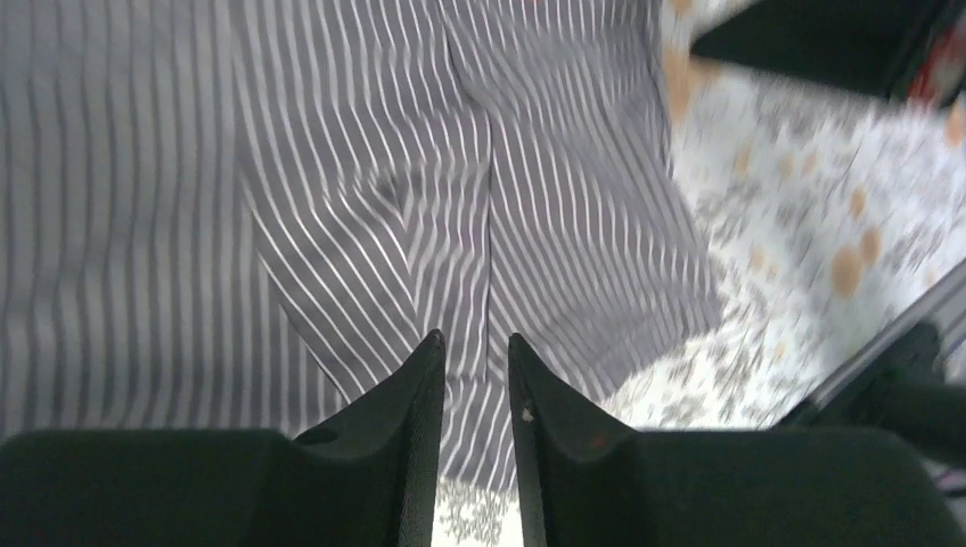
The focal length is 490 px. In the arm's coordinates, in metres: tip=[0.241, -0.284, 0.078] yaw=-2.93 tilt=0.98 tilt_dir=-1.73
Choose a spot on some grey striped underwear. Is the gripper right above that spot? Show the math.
Grey striped underwear: at (317, 179)
Going straight down, the gripper lands at: (404, 324)
Offset right in the picture ~ -0.037 m
Offset up in the picture ~ 0.058 m
Picture right, in the arm's axes = (cos(yaw), sin(yaw)) = (cos(-2.93), sin(-2.93)) = (-0.978, -0.210)
Picture up, in the arm's axes = (-sin(yaw), cos(yaw)) = (0.210, -0.978)
Move = offset right * picture right + offset up * picture up = -0.037 * (-0.978, -0.210) + 0.058 * (0.210, -0.978) = (0.048, -0.049) m
New position = tip + move = (0.241, -0.284) + (0.048, -0.049) = (0.289, -0.333) m
Distance to move = sqrt(0.048**2 + (-0.049)**2) = 0.069 m
Lined up (within 0.02 m)? 0.069 >= 0.02, so no
